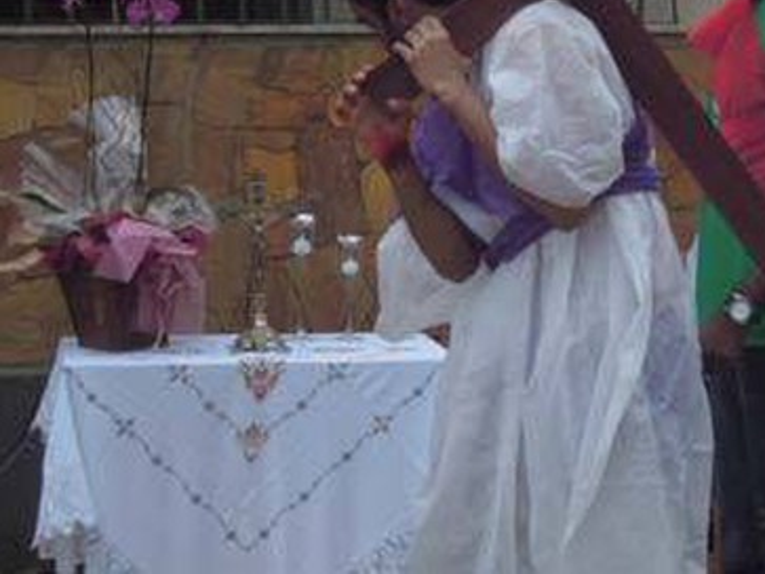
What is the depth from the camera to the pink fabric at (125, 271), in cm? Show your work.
Edges: (49, 253), (203, 253)
True size across the view ≈ 35.1 cm
Size in pixels = 203 - 49 = 154 px
Focal length ≈ 1990 px
Distance = focal length × true size / size in pixels = 1990 × 35.1 / 154 = 453.6 cm
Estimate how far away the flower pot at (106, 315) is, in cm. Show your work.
Edges: (57, 274), (152, 345)
True size across the view ≈ 27.1 cm
Size in pixels = √((152 - 57)² + (345 - 274)²) = 119 px
Distance = focal length × true size / size in pixels = 1990 × 27.1 / 119 = 453.2 cm
